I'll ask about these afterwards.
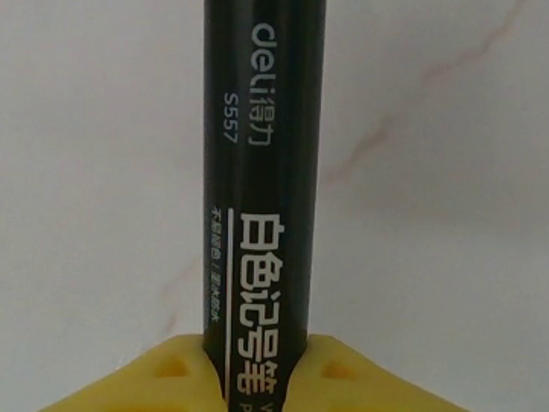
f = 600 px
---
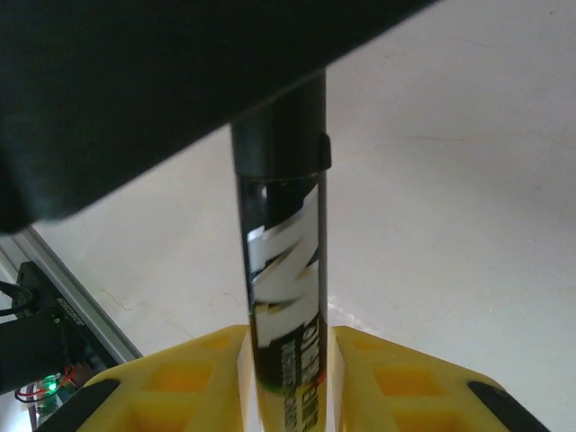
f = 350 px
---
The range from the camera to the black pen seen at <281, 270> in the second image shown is 7cm.
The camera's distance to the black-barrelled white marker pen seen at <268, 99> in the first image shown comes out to 7cm.
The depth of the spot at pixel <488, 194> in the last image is 16cm.
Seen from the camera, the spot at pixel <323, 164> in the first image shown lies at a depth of 12cm.
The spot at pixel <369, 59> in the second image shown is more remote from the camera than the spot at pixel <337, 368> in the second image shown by 11cm.
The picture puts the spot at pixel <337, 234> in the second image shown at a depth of 20cm.
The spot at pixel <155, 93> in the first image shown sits 13cm from the camera.
